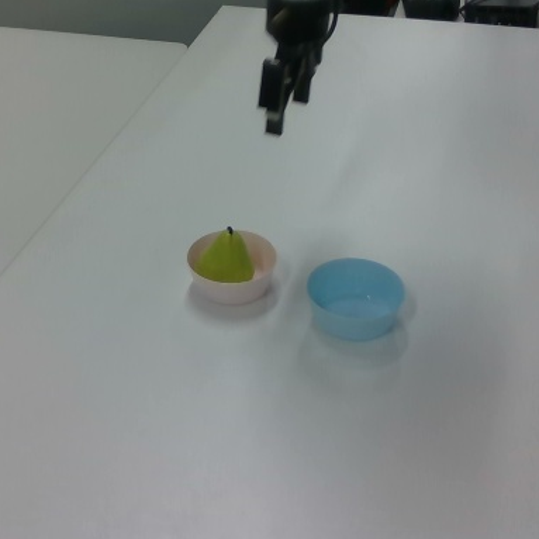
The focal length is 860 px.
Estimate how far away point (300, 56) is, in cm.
101.5
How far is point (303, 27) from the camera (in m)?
0.975
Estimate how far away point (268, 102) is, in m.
1.006
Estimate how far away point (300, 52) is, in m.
1.019
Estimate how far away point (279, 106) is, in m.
1.003
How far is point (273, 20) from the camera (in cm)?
98.7
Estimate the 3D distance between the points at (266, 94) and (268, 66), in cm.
4.9
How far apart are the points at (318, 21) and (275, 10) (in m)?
0.051
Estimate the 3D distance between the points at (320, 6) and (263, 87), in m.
0.110
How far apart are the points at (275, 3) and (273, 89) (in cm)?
9.6
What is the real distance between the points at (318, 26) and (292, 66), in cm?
5.6
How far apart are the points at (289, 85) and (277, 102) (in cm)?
3.4
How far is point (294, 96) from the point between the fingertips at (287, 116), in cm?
4.5
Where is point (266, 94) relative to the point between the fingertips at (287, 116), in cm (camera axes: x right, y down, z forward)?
-3.4, -1.6, -6.3
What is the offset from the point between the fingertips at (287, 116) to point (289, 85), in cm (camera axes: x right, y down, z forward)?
-0.8, -2.6, -7.2
